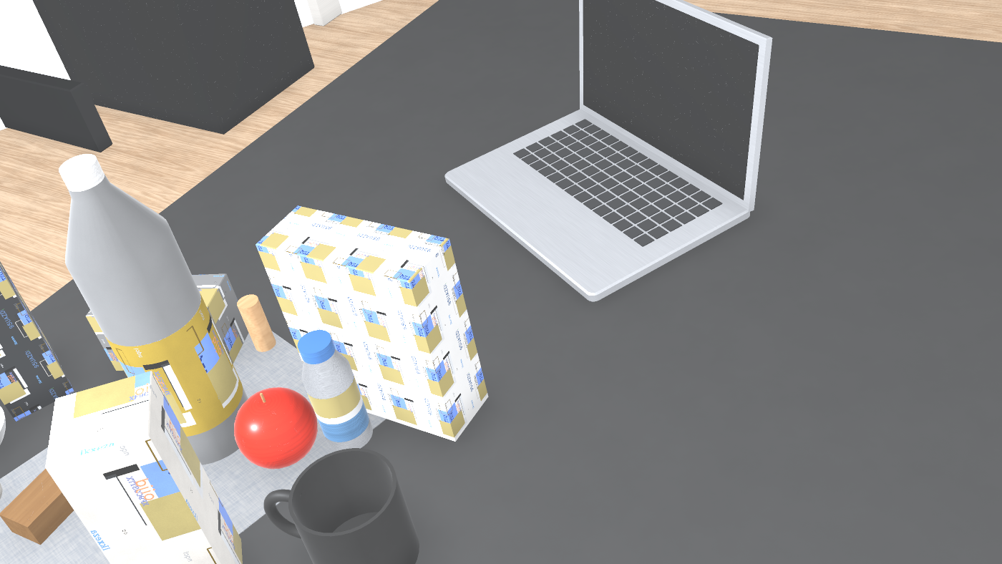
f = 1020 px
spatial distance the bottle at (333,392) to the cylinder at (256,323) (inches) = 7.7
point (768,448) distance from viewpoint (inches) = 34.1
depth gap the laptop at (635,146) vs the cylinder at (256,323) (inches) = 7.6
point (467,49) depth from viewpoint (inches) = 61.1
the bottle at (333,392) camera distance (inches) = 35.3
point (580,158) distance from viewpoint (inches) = 48.9
